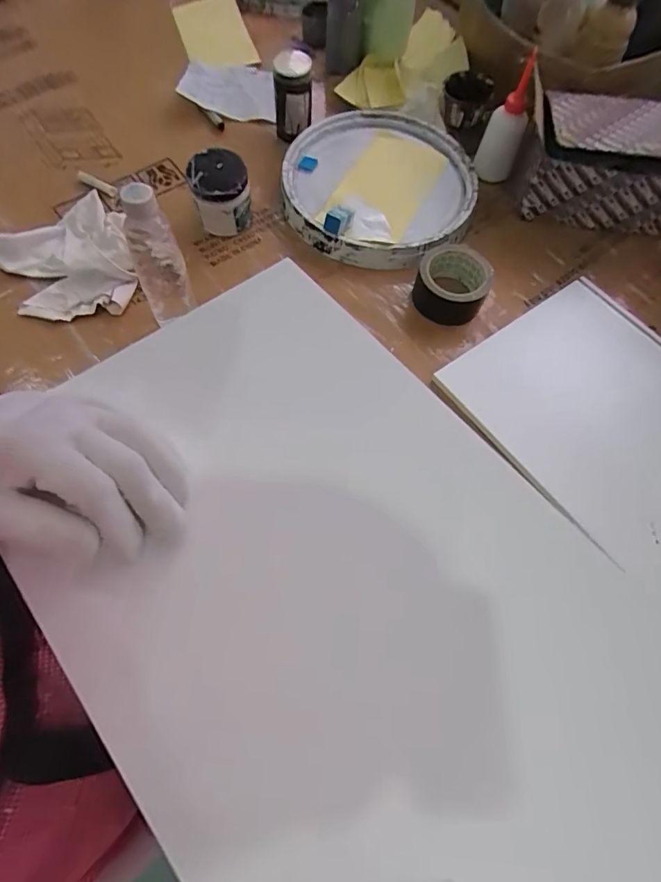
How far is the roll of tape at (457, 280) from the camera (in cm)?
60.1
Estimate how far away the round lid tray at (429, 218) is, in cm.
64.8
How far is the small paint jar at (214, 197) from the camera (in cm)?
62.6
